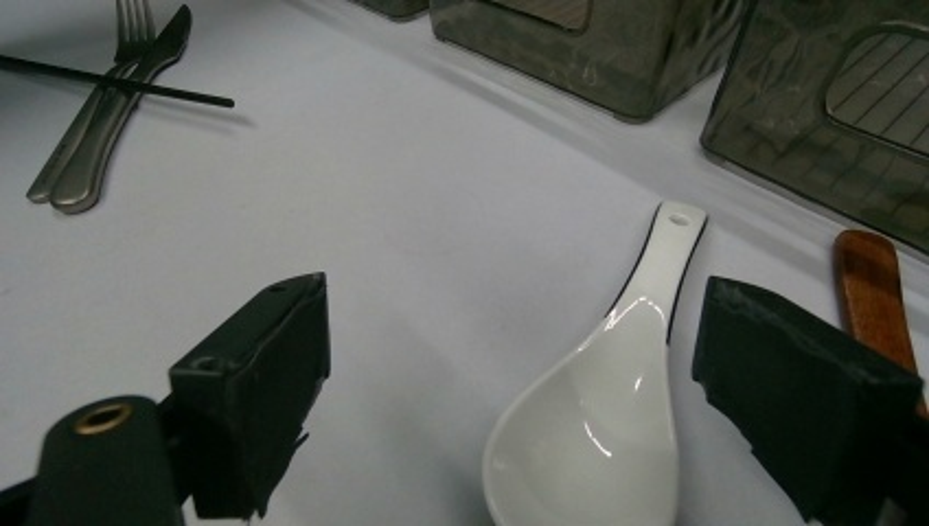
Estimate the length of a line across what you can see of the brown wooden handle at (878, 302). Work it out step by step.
Physical span ≈ 1.7 cm
Edges: (843, 309), (901, 298)
Span in the image = √((901 − 843)² + (309 − 298)²) = 59 px
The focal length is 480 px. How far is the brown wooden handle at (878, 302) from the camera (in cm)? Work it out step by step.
Depth = focal length × physical span / span in the image = 480 × 1.7 / 59 = 13.8 cm
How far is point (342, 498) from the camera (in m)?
0.121
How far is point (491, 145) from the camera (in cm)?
21.3
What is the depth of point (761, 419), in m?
0.077
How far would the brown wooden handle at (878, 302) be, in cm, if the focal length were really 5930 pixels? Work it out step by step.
Depth = focal length × physical span / span in the image = 5930 × 1.7 / 59 = 170.9 cm
